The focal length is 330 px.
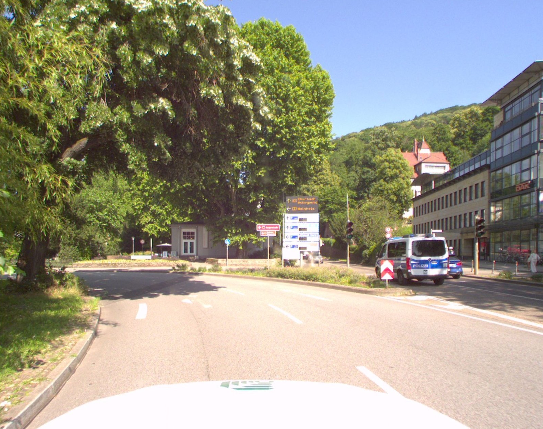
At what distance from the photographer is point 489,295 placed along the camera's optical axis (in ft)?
40.7

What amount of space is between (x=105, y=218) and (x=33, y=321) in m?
42.8

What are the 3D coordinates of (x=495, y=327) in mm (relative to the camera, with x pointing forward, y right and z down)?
(6923, 4505, 2298)

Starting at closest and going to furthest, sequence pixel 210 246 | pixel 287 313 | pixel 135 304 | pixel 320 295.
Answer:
pixel 287 313, pixel 135 304, pixel 320 295, pixel 210 246

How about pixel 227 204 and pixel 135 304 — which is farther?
pixel 227 204

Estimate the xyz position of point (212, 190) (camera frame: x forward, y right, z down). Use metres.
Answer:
(41.55, -7.63, -2.80)

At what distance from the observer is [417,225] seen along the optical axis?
6401 cm

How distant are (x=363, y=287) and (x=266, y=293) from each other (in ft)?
13.6

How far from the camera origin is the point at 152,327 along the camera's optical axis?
6803 mm

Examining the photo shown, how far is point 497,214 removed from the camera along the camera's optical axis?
38259 mm

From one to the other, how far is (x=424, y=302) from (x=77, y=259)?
127 ft

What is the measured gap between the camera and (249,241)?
4023 cm

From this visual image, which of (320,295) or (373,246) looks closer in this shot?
(320,295)

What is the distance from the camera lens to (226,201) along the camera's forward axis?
46020 mm

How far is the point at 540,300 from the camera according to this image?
37.0 ft

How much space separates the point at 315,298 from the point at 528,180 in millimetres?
32088

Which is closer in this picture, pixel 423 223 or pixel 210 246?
pixel 210 246

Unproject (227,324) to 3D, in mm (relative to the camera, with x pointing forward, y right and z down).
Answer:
(7187, -1022, 2449)

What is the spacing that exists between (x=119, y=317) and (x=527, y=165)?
40.8 meters

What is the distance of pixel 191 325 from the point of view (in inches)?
277

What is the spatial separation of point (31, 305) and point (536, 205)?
39452mm

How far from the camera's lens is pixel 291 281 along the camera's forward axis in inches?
695

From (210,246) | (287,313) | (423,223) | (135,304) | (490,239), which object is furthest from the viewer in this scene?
(423,223)
